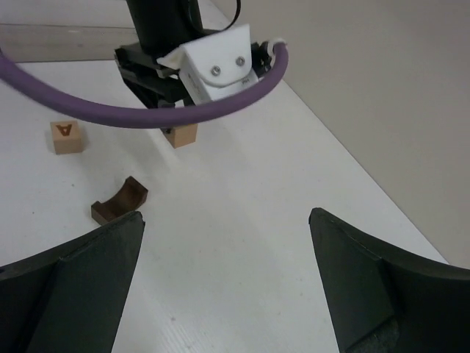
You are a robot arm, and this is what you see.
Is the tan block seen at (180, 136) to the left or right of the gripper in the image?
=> Left.
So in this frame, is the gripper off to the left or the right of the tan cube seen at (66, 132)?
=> Right.
